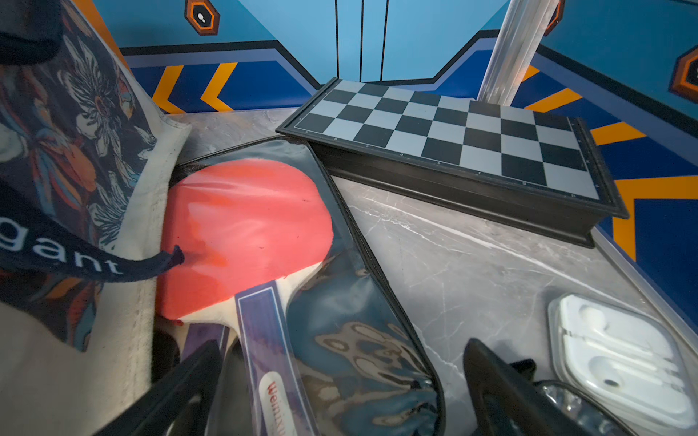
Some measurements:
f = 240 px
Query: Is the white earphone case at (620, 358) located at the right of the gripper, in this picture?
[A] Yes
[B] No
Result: A
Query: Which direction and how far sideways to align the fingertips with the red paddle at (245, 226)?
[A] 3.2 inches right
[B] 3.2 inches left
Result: B
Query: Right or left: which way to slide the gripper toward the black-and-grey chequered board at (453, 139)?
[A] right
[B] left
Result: A
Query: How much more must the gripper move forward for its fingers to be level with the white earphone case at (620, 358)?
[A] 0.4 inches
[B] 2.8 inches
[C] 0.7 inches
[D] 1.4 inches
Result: D
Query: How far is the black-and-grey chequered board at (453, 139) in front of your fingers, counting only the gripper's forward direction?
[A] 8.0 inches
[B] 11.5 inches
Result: A
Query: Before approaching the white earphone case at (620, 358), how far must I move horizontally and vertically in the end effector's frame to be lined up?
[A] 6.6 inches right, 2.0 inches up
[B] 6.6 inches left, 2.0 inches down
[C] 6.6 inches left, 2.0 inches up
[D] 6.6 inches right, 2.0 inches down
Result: D
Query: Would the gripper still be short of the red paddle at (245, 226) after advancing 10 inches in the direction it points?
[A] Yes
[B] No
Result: B
